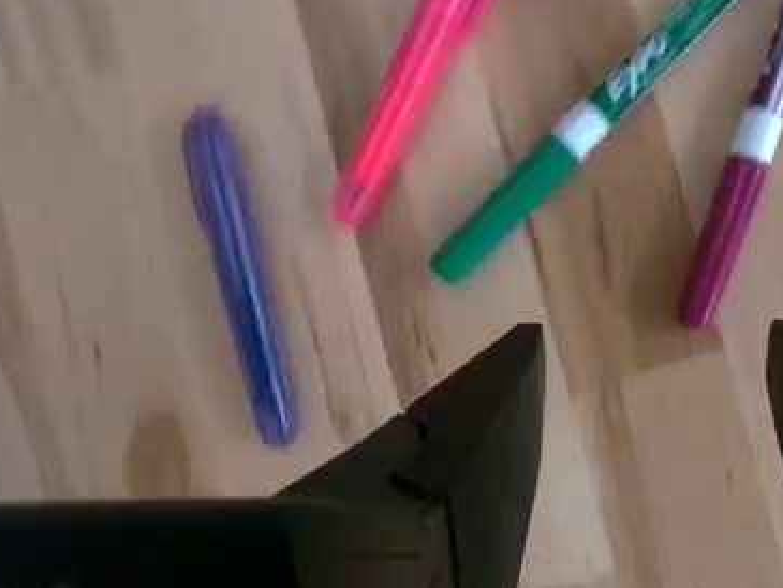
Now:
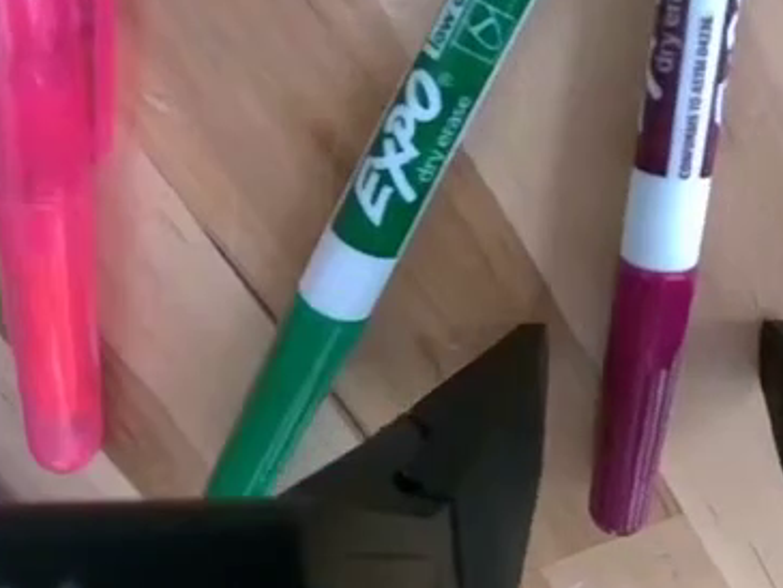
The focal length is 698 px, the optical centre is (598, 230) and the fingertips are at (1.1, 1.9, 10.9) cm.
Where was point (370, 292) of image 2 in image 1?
[592, 143]
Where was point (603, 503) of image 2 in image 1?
[687, 305]
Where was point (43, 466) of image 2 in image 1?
[340, 213]
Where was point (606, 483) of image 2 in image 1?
[692, 290]
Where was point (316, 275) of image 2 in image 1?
[569, 122]
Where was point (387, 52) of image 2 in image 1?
[629, 32]
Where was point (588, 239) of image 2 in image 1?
[708, 152]
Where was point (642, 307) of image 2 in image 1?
[738, 174]
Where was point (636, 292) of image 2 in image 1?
[736, 165]
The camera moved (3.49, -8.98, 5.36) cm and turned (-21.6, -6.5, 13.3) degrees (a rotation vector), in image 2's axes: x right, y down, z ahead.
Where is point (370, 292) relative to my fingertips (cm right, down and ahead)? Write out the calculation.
In image 1: (592, 143)
Lens distortion: small
With the camera's turn undone = (592, 143) rotated by (21.6, 6.5, -13.3) degrees = (620, -156)
Shift in y = -156 - 292 = -448 px
Pixels from centre = -156 - 230 = -386 px
Depth = (focal length * move down - pixels from centre * move ahead) / shift = (698 * (-8.98) - (-386) * 5.36) / (-448) = (-6268.04 - (-2068.96)) / (-448) = -4199.08 / (-448) = 9.4 cm
Right of the camera = (x - centre x) * depth / focal length = (370 - 598) * 9.4 / 698 = -3.1 cm
Down from the camera = (y - centre y) * depth / focal length = (292 - 230) * 9.4 / 698 = 0.8 cm
Offset = (right, down, depth) - fingertips = (-3.1, 0.8, 9.4) - (1.1, 1.9, 10.9) = (-4.2, -1.1, -1.5) cm
Is that point where the fingertips would close? maybe
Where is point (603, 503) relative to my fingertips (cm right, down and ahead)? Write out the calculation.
In image 1: (687, 305)
Lens distortion: small
With the camera's turn undone = (687, 305) rotated by (21.6, 6.5, -13.3) degrees = (758, 3)
Shift in y = 3 - 503 = -500 px
Pixels from centre = 3 - 230 = -227 px
Depth = (focal length * move down - pixels from centre * move ahead) / shift = (698 * (-8.98) - (-227) * 5.36) / (-500) = (-6268.04 - (-1216.72)) / (-500) = -5051.32 / (-500) = 10.1 cm
Right of the camera = (x - centre x) * depth / focal length = (603 - 598) * 10.1 / 698 = 0.1 cm
Down from the camera = (y - centre y) * depth / focal length = (503 - 230) * 10.1 / 698 = 4.0 cm
Offset = (right, down, depth) - fingertips = (0.1, 4.0, 10.1) - (1.1, 1.9, 10.9) = (-1.0, 2.1, -0.8) cm
Is that point where the fingertips would close? maybe
